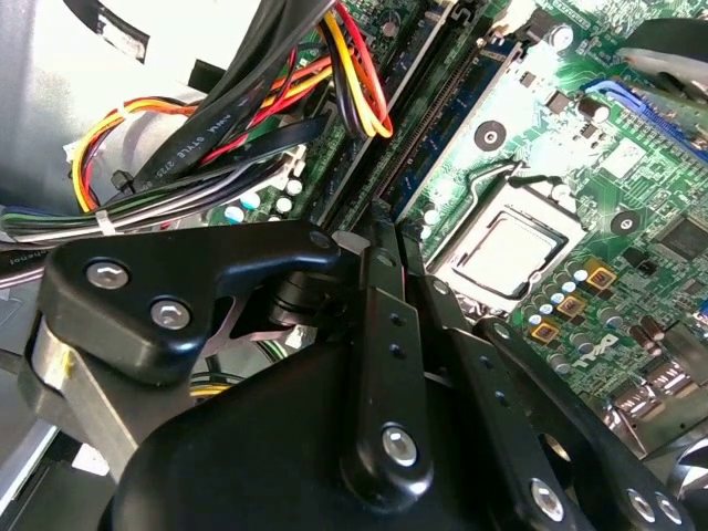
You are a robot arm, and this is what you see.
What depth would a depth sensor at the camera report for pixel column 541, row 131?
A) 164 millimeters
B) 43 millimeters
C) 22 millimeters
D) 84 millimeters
A)
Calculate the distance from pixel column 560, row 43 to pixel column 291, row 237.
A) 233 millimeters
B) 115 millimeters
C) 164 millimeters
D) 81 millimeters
B)
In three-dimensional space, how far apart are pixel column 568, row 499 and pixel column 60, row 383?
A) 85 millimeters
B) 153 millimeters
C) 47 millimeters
A)
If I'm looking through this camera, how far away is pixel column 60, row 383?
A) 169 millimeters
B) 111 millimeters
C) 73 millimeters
C)
